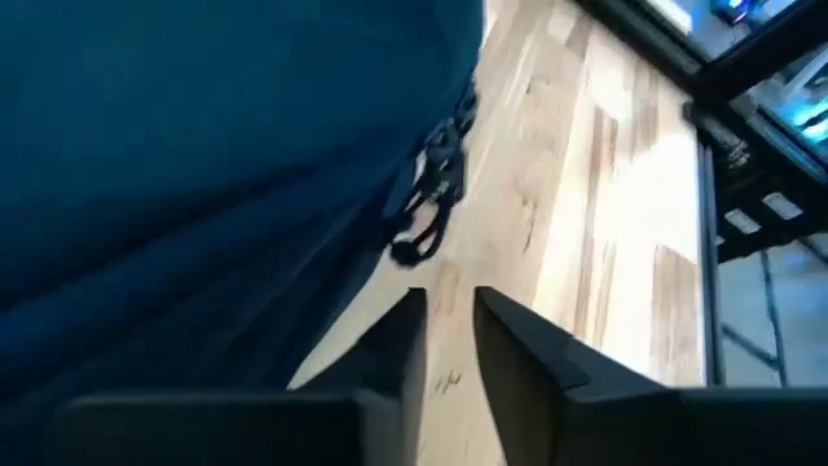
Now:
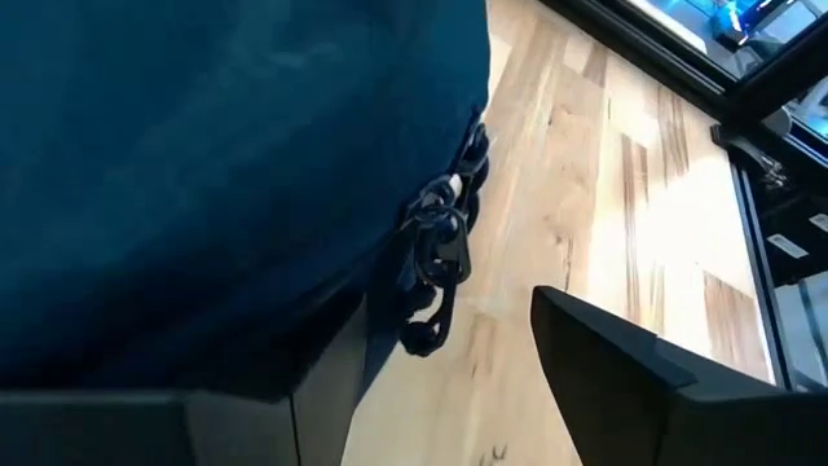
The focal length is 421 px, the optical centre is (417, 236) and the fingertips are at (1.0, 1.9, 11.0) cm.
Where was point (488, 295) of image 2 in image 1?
[456, 247]
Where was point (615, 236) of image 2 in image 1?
[577, 202]
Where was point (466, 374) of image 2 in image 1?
[430, 312]
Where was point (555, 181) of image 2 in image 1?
[527, 148]
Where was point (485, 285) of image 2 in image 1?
[454, 238]
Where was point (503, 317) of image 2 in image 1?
[468, 266]
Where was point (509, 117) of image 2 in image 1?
[490, 84]
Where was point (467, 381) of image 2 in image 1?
[431, 317]
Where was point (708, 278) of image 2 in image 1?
[659, 250]
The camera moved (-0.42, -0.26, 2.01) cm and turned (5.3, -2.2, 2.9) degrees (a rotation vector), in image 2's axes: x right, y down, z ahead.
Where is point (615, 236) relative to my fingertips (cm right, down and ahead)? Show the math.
Same point in image 1: (577, 202)
Lens distortion: small
With the camera's turn undone = (577, 202) rotated by (-5.3, 2.2, -2.9) degrees = (594, 232)
Parallax in x = 594 - 615 = -21 px
Pixels from centre = 594 - 417 = 177 px
Depth = (focal length * move right - pixels from centre * move ahead) / parallax = (421 * (-0.42) - 177 * 2.01) / (-21) = (-176.82 - 355.77) / (-21) = -532.59 / (-21) = 25.4 cm
Right of the camera: about 12.1 cm
Down from the camera: about 0.0 cm
Offset = (right, down, depth) - fingertips = (12.1, 0.0, 25.4) - (1.0, 1.9, 11.0) = (11.1, -1.9, 14.4) cm
Between the fingers? no
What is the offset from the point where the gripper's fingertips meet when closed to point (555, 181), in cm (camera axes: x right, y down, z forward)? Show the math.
Same point in image 1: (527, 148)
Lens distortion: small
With the camera's turn undone = (527, 148) rotated by (-5.3, 2.2, -2.9) degrees = (539, 181)
Parallax in x = 539 - 555 = -16 px
Pixels from centre = 539 - 417 = 122 px
Depth = (focal length * move right - pixels from centre * move ahead) / parallax = (421 * (-0.42) - 122 * 2.01) / (-16) = (-176.82 - 245.22) / (-16) = -422.04 / (-16) = 26.4 cm
Right of the camera = (x - centre x) * depth / focal length = (555 - 417) * 26.4 / 421 = 8.7 cm
Down from the camera = (y - centre y) * depth / focal length = (181 - 236) * 26.4 / 421 = -3.4 cm
Offset = (right, down, depth) - fingertips = (8.7, -3.4, 26.4) - (1.0, 1.9, 11.0) = (7.7, -5.3, 15.4) cm
Between the fingers? no
